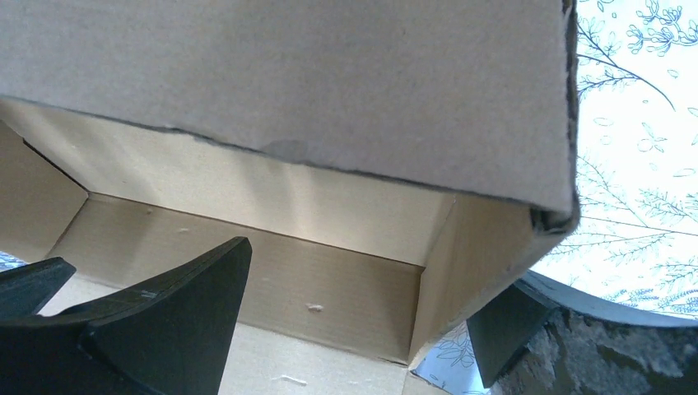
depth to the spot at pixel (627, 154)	21.5 centimetres
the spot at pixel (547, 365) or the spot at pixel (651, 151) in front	the spot at pixel (547, 365)
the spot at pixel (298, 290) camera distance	22.5 centimetres
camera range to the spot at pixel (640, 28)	20.0 centimetres
